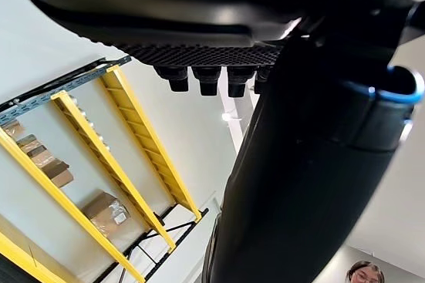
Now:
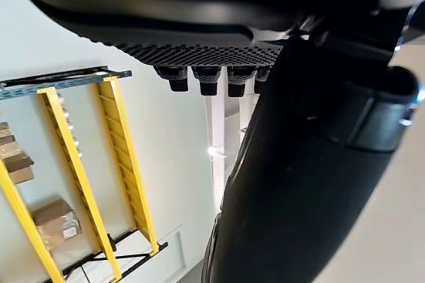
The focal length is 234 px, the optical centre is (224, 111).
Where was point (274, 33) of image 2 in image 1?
on the gripper
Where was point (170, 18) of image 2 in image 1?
on the gripper
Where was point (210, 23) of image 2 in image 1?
on the gripper
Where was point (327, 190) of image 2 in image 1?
on the gripper
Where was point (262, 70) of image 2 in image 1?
on the gripper
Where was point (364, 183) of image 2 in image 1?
on the gripper
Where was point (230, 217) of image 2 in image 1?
on the gripper
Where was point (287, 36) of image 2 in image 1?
on the gripper
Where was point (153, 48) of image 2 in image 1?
on the gripper
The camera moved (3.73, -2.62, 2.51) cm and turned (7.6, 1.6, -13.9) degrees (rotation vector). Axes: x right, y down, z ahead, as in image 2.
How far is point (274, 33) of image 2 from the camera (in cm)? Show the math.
Same point in image 1: it moves with the camera, so can't triangulate
Depth by eye ≈ 6.4 cm
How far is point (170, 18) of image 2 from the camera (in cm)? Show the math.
Same point in image 1: it moves with the camera, so can't triangulate
Depth by eye ≈ 6.0 cm
